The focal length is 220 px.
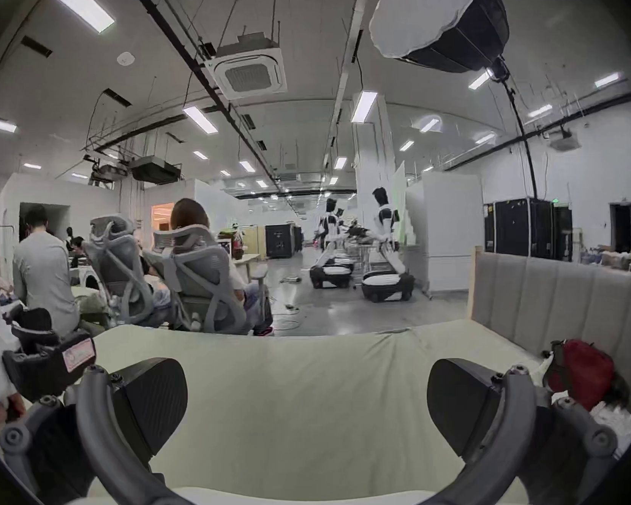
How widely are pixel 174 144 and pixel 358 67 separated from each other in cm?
609.4

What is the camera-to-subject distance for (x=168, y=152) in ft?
18.376

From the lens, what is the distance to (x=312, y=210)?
25.607ft

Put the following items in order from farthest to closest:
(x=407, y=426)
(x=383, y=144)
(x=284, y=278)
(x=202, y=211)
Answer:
(x=383, y=144) > (x=284, y=278) > (x=202, y=211) > (x=407, y=426)

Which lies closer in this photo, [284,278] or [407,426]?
[407,426]

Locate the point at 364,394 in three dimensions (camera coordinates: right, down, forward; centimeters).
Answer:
(14.3, 40.5, 52.2)

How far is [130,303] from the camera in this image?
106.4 centimetres

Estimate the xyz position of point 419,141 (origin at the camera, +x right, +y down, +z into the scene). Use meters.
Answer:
(3.435, -3.657, 6.013)

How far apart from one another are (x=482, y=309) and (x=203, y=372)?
1.219 m

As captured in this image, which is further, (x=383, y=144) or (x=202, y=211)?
(x=383, y=144)

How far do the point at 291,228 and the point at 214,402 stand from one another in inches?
282.16

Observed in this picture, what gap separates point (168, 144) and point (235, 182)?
9.706ft

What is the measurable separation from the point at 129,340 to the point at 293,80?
598.8 cm

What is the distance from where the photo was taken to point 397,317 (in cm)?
219.1

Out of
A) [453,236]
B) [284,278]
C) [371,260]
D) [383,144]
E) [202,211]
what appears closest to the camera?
[202,211]

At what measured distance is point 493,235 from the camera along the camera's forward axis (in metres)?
3.342

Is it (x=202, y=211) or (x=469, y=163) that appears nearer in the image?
(x=202, y=211)

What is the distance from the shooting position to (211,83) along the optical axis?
2829 millimetres

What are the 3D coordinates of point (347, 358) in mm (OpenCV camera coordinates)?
(118, 390, 731)

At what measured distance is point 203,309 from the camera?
1.022 metres

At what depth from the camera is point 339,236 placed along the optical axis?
11.557 ft

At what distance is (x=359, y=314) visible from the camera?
7.855 ft

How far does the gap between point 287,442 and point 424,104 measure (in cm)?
771.4
